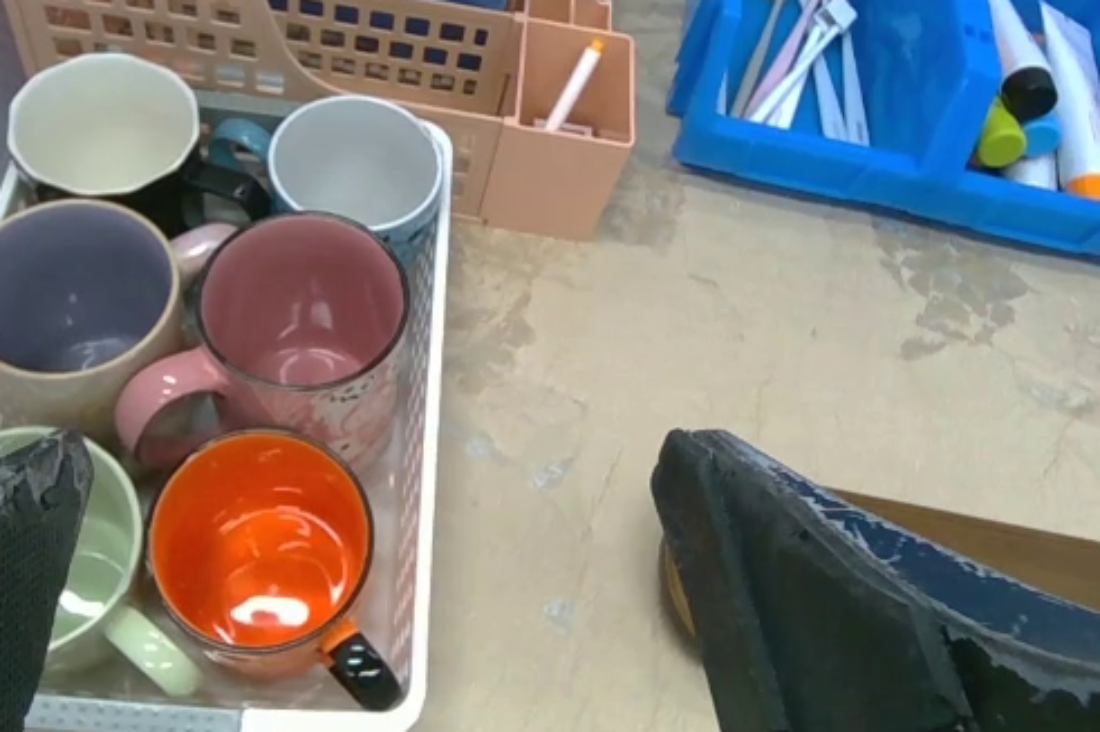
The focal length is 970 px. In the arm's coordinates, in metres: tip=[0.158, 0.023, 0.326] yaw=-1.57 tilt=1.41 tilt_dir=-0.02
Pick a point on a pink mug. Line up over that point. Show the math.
Pink mug: at (303, 301)
Where the gripper would land: (339, 717)
Error right in the image ≈ -0.026 m
Error up in the image ≈ 0.177 m
Image right, in the arm's axes = (cos(yaw), sin(yaw)) = (cos(-1.57), sin(-1.57)) = (0.001, -1.000)
Image up, in the arm's axes = (-sin(yaw), cos(yaw)) = (1.000, 0.001)
Move = error right * image right + error up * image up = -0.026 * (0.001, -1.000) + 0.177 * (1.000, 0.001) = (0.177, 0.026) m
Target = tip + move = (0.158, 0.023) + (0.177, 0.026) = (0.335, 0.049) m
Length of the move = sqrt(0.177^2 + 0.026^2) = 0.179 m
Already lined up (within 0.02 m)? 0.179 >= 0.02, so no
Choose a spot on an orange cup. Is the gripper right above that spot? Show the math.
Orange cup: at (263, 513)
Where the gripper would land: (339, 717)
Error right in the image ≈ -0.037 m
Error up in the image ≈ 0.092 m
Image right, in the arm's axes = (cos(yaw), sin(yaw)) = (cos(-1.57), sin(-1.57)) = (0.001, -1.000)
Image up, in the arm's axes = (-sin(yaw), cos(yaw)) = (1.000, 0.001)
Move = error right * image right + error up * image up = -0.037 * (0.001, -1.000) + 0.092 * (1.000, 0.001) = (0.092, 0.037) m
Target = tip + move = (0.158, 0.023) + (0.092, 0.037) = (0.250, 0.060) m
Length of the move = sqrt(0.092^2 + 0.037^2) = 0.099 m
Lined up (within 0.02 m)? 0.099 >= 0.02, so no
